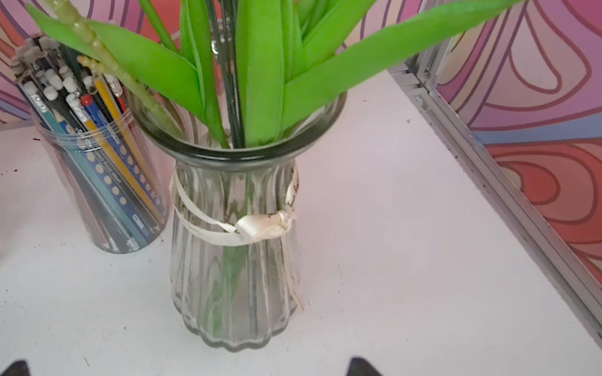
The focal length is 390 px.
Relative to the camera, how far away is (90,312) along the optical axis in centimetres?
30.8

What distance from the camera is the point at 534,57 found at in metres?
0.454

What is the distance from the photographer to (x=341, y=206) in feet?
1.355

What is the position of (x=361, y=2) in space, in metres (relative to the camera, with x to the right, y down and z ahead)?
(0.023, -0.071, 0.165)

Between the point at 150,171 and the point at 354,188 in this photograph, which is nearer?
the point at 150,171

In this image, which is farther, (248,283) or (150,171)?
(150,171)

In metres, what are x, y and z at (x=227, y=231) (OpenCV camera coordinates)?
(-0.039, 0.021, 0.200)

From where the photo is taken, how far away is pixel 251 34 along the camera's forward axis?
150 millimetres

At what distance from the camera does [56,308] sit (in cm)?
30.5

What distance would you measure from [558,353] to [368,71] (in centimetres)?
29.8

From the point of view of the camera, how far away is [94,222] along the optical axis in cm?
31.2

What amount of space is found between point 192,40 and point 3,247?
31.6cm

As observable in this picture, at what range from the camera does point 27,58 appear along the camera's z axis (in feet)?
0.688

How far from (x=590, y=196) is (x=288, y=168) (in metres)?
0.331

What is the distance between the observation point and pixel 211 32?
17.7 cm

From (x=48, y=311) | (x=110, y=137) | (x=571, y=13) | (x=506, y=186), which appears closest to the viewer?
(x=110, y=137)

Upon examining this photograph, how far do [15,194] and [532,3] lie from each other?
57.0cm

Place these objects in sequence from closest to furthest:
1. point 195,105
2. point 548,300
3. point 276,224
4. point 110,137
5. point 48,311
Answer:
1. point 195,105
2. point 276,224
3. point 110,137
4. point 48,311
5. point 548,300

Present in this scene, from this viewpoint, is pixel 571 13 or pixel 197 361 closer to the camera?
pixel 197 361

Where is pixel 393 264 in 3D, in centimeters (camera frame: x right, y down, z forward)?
(7.4, 6.2, 38.2)

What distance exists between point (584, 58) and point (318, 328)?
31.6cm

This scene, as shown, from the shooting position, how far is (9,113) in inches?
17.41

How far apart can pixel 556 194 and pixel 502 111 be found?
3.84 inches
